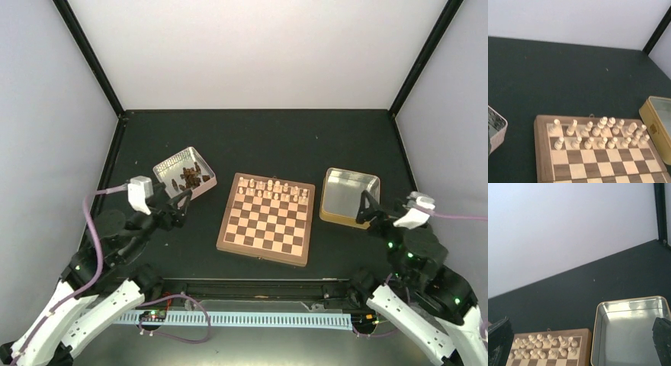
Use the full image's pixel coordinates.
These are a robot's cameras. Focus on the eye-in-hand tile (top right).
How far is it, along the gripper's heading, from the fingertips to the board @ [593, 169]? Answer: Still 21.3cm.
